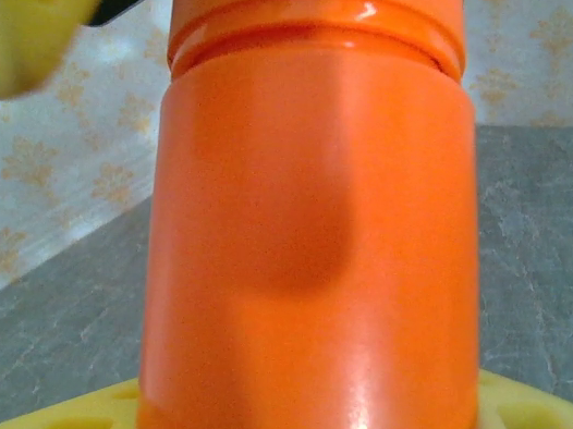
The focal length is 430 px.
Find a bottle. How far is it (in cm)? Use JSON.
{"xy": [306, 258], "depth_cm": 5.1}
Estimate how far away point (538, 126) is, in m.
0.515
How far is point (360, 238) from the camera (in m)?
0.051
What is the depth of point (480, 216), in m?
0.378
